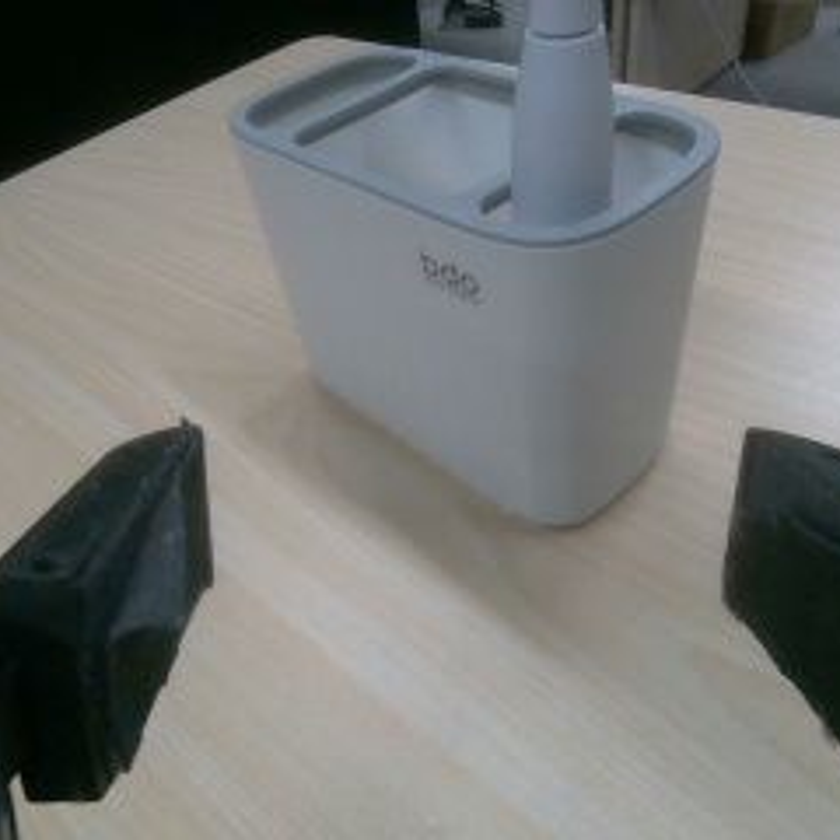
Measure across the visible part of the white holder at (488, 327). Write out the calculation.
Physical span ≈ 13.8 cm
Edges: (275, 250), (685, 324)
Span in pixels = √((685 - 275)² + (324 - 250)²) = 417 px
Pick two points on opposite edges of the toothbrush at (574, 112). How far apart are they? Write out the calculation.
Physical span ≈ 2.0 cm
Edges: (516, 112), (610, 112)
Span in pixels = 610 - 516 = 94 px
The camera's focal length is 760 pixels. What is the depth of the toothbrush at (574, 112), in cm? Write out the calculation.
Depth = focal length × physical span / span in pixels = 760 × 2.0 / 94 = 16.2 cm
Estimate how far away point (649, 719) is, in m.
0.204
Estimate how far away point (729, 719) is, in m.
0.201
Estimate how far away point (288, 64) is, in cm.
60.9
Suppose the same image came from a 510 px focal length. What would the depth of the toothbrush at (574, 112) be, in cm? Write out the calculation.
Depth = focal length × physical span / span in pixels = 510 × 2.0 / 94 = 10.9 cm
